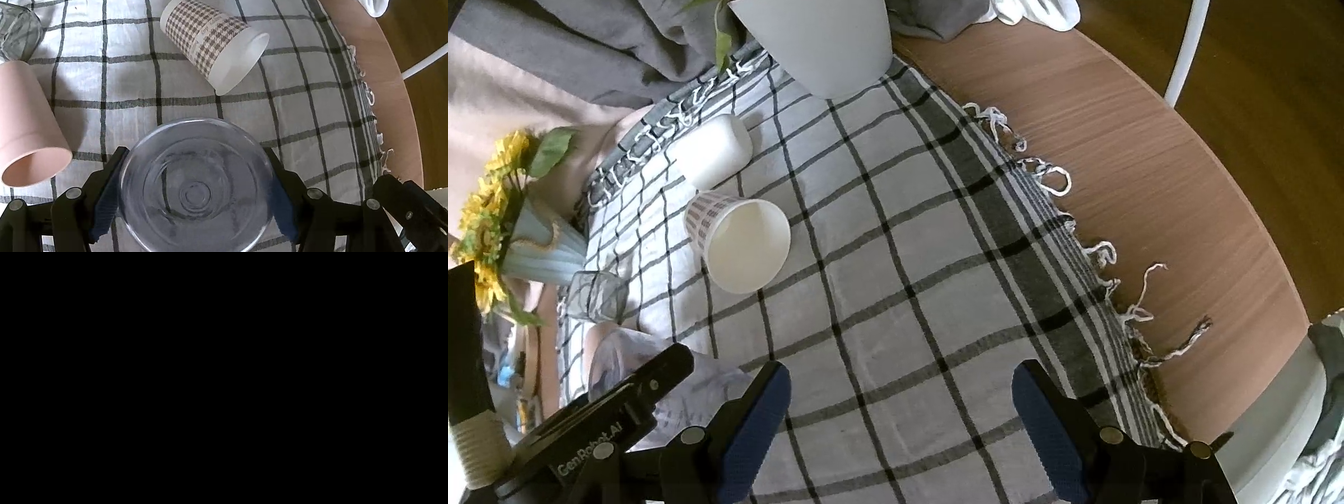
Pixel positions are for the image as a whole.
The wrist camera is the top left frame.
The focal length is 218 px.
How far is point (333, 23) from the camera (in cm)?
28.0
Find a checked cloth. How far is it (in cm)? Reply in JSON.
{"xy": [112, 31], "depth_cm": 23.6}
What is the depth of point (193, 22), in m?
0.19
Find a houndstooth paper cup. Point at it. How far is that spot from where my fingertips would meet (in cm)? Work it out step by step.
Where the fingertips would meet: pixel (192, 152), depth: about 13.1 cm
Houndstooth paper cup: pixel (214, 39), depth: about 17.7 cm
Ahead = object depth - fingertip depth = 17.7 - 13.1 = 4.6 cm
Right of the fingertips: about 1.8 cm
Down from the fingertips: about -8.1 cm
Straight-line distance = sqrt(ahead^2 + right^2 + down^2) = sqrt(4.6^2 + 1.8^2 + (-8.1)^2) = 9.5 cm
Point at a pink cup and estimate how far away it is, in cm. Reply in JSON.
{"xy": [23, 120], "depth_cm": 13.1}
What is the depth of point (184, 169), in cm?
8.6
